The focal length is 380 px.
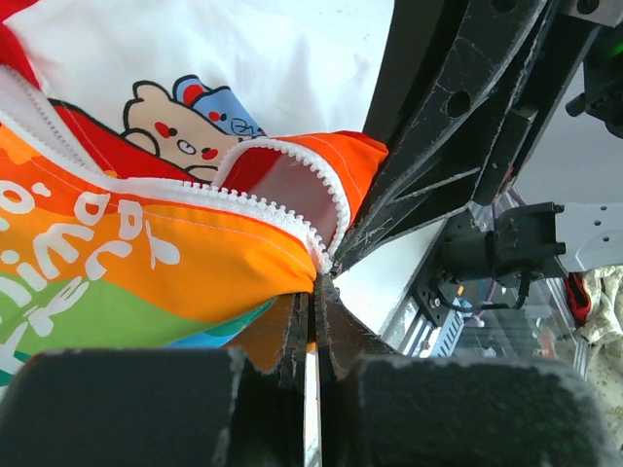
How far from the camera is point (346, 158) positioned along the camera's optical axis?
141 mm

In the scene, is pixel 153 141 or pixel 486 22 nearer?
pixel 486 22

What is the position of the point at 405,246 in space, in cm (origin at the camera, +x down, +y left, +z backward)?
(1.1, -11.4, -46.6)

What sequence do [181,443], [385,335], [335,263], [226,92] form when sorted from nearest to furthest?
[181,443] → [335,263] → [226,92] → [385,335]

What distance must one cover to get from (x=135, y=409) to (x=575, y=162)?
79.0 cm

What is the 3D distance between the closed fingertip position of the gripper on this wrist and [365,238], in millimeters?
31

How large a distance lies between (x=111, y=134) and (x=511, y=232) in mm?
408

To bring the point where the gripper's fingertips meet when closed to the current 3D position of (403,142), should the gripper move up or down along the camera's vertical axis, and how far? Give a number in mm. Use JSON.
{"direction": "up", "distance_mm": 54}

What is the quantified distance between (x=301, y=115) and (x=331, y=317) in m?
0.313

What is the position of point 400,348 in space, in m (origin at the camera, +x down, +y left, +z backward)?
(0.127, -0.101, -0.433)

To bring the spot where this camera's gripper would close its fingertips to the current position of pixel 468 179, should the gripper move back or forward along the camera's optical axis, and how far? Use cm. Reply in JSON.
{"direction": "forward", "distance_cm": 2.4}

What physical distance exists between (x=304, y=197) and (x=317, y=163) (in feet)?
0.043

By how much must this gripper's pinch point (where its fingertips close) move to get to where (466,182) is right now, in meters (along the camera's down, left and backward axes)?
(-0.043, -0.071, -0.026)

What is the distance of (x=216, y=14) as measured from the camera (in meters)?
0.320

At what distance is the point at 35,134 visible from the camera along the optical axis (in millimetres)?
216

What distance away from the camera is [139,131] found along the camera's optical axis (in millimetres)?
253

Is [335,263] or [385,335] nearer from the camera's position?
[335,263]

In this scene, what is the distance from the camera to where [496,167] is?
0.546 ft

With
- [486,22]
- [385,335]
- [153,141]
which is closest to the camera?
[486,22]

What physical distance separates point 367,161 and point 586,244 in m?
0.354

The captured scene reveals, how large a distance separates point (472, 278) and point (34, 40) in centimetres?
49.0

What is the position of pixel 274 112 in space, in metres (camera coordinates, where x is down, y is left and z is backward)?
(-0.118, 0.035, -0.361)

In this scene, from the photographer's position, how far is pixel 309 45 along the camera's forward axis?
404 millimetres

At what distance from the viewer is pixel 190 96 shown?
11.46 inches

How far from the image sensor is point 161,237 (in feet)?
0.443

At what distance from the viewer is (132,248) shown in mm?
143

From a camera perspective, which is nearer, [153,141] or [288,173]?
[288,173]
